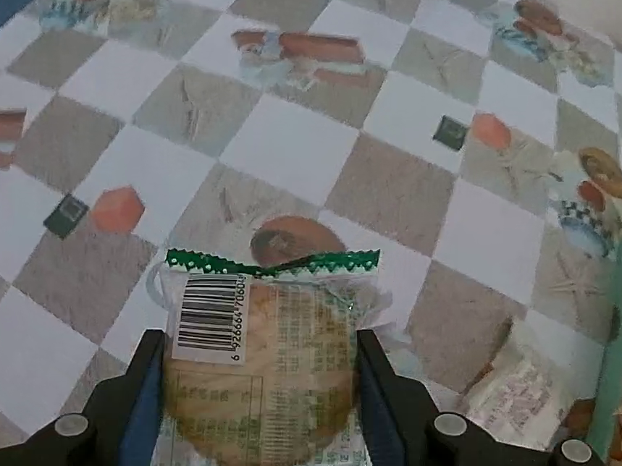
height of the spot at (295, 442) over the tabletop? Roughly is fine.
4 inches.
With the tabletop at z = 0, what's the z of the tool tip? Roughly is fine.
3 inches.
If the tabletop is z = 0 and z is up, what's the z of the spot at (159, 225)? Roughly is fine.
0 inches.
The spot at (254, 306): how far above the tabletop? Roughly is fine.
4 inches.
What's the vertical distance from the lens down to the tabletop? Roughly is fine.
8 inches.
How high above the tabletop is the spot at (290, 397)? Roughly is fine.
4 inches.
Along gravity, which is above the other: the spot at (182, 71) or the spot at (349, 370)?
The spot at (349, 370).
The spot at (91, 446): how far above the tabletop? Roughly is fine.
5 inches.
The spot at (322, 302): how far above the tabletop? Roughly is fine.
4 inches.
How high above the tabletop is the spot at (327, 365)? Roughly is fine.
4 inches.
